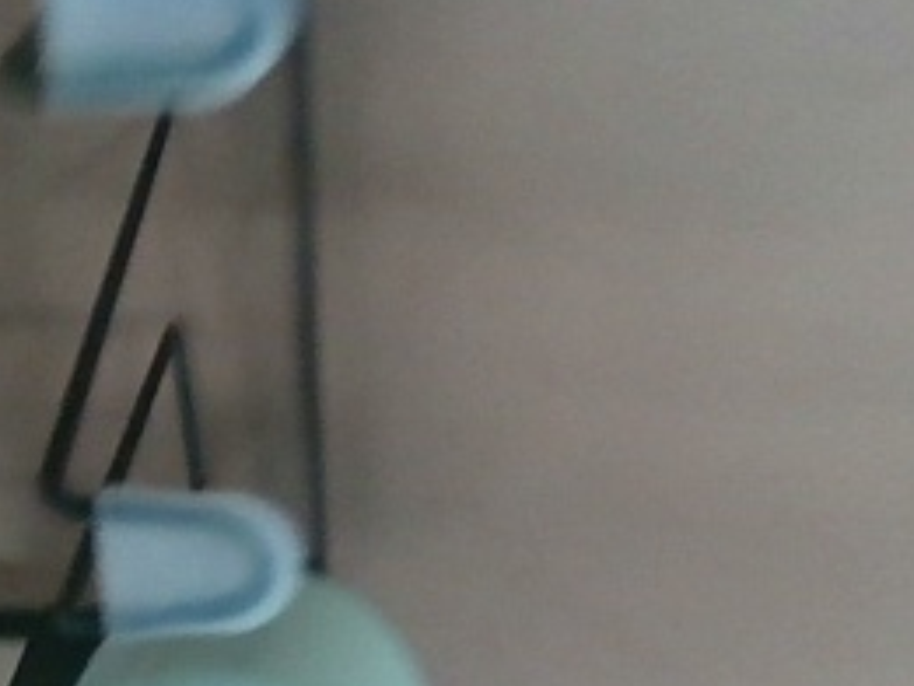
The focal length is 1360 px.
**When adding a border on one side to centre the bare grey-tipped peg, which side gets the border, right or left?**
left

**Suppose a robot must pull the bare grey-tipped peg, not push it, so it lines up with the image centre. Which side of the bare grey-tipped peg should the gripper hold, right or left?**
right

